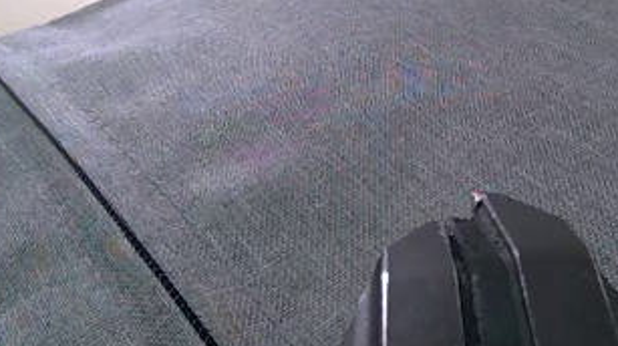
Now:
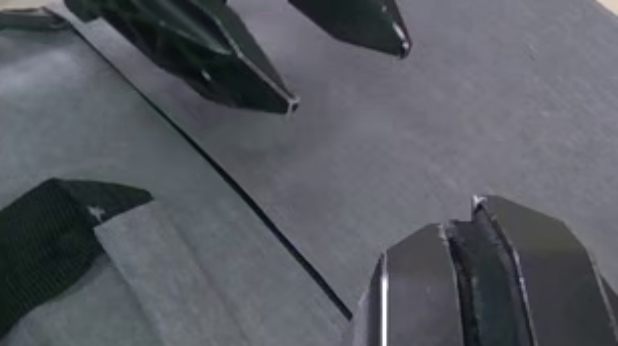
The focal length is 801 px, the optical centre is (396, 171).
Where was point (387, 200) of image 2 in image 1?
hidden
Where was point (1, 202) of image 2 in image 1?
out of view
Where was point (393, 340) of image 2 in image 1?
on the gripper
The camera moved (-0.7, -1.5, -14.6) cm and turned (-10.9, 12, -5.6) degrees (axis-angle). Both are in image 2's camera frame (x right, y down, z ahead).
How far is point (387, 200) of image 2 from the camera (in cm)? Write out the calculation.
In image 1: hidden, so can't triangulate
Estimated depth: about 26.5 cm
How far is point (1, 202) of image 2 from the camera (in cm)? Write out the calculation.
In image 1: out of view, so can't triangulate
Estimated depth: about 25.3 cm
